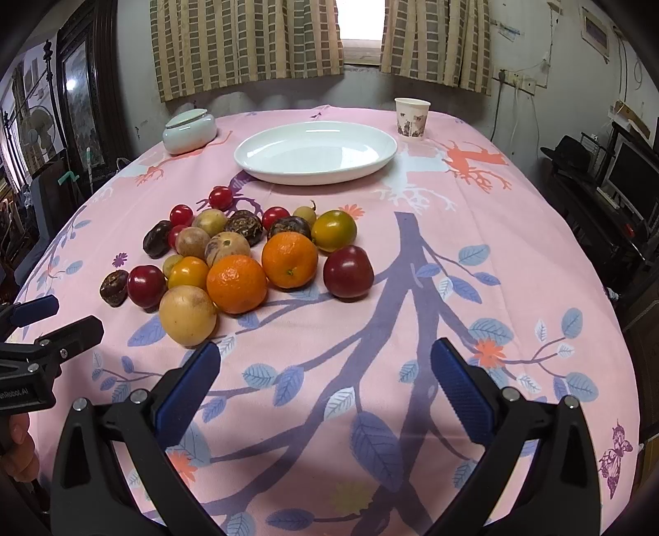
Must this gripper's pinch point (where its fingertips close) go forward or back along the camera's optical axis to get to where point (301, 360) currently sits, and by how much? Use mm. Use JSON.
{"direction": "forward", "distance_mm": 37}

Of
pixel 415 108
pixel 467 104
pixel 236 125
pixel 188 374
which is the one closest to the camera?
pixel 188 374

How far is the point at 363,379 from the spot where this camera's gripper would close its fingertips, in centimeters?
4.9

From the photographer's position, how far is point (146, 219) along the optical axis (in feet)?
0.977

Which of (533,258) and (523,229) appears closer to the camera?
(533,258)

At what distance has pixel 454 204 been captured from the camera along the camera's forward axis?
0.925 feet

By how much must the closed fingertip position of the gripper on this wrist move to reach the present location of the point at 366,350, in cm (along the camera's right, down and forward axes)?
(2.7, 2.0, 4.0)

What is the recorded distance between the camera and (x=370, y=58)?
786mm

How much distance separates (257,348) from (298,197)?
7.74 inches

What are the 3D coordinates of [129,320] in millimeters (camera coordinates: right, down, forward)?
(-190, 50, 186)

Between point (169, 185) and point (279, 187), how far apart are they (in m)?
0.215

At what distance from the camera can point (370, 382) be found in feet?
0.500

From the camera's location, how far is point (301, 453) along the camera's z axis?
12.2cm

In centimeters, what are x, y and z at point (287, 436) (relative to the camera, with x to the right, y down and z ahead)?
(-2.4, 10.2, 13.0)

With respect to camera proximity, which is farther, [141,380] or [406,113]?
[406,113]

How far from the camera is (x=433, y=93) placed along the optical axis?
33.43 inches

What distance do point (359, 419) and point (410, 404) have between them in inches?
1.34

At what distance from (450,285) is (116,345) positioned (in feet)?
1.018

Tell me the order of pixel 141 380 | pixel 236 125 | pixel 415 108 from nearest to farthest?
pixel 141 380 < pixel 415 108 < pixel 236 125

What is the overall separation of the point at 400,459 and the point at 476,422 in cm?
8.1

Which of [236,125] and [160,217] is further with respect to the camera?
[236,125]

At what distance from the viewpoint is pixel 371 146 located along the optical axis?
39.8cm

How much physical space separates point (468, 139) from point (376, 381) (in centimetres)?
55.7

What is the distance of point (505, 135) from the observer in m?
0.871

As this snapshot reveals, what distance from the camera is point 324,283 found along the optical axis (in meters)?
0.194

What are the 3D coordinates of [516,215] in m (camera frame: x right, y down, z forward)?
(0.250, -0.071, 0.259)

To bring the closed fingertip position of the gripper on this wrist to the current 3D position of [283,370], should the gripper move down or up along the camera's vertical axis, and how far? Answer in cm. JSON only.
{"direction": "down", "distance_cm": 3.2}
